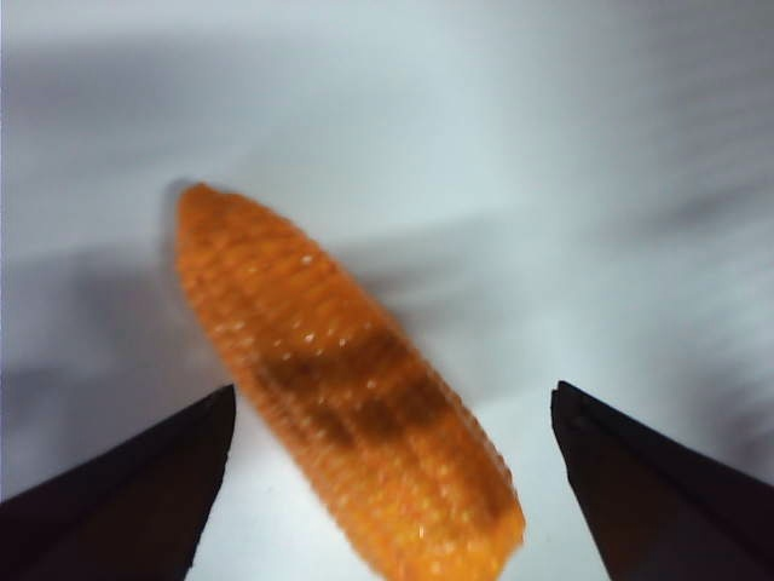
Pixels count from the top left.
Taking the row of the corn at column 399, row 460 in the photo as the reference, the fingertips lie above it.
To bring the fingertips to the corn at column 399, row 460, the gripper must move 1 millimeter to the right, 19 millimeters down and 2 millimeters forward.
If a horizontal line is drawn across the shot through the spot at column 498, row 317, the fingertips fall below it.
